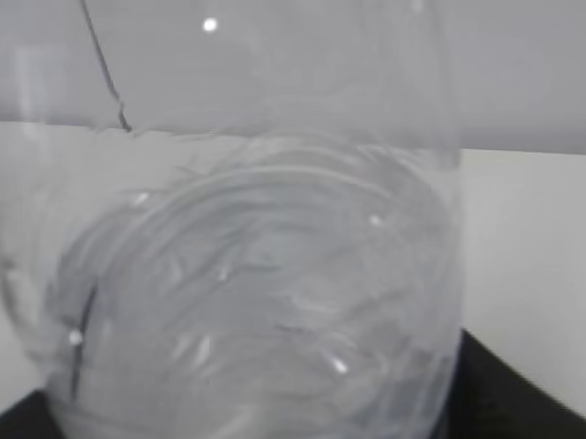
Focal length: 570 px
Relative to the camera, the point at [523, 285] sits at a depth of 26.7 centimeters.
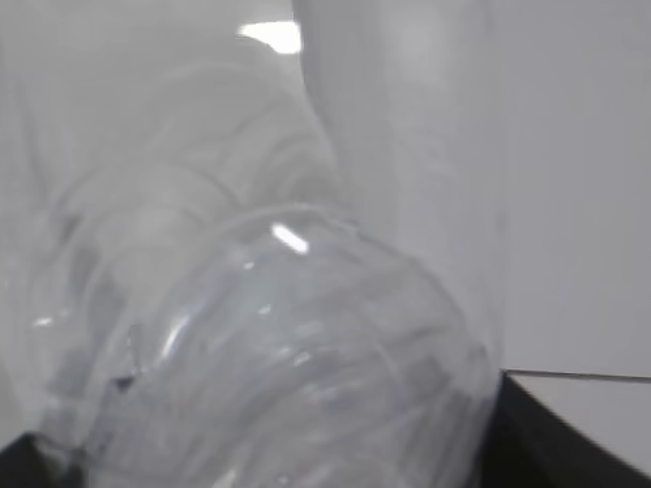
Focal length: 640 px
Relative to the camera, the point at [642, 333] sits at a depth of 30.7 centimeters.
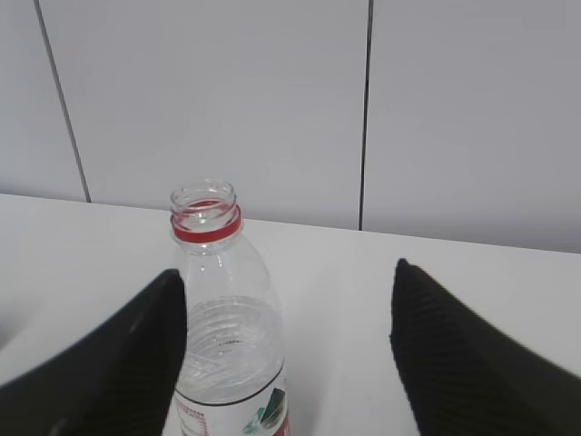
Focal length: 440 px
Relative to the camera, the bottle at [227, 326] sits at a depth of 20.9 centimeters.
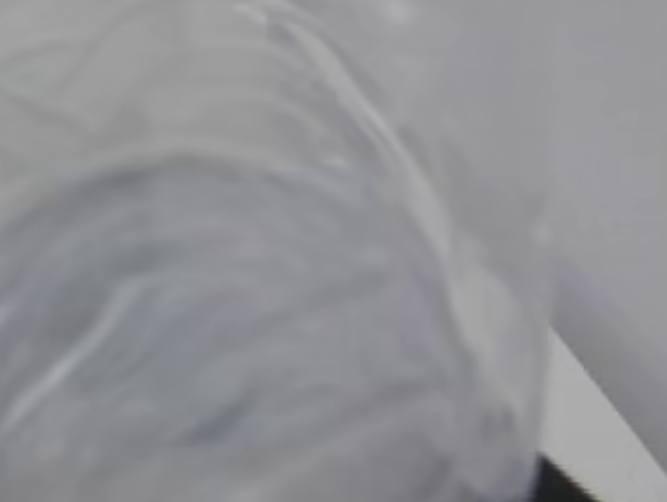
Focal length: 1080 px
Relative to the camera, the point at [599, 133] sits at a depth of 36.9 centimeters.
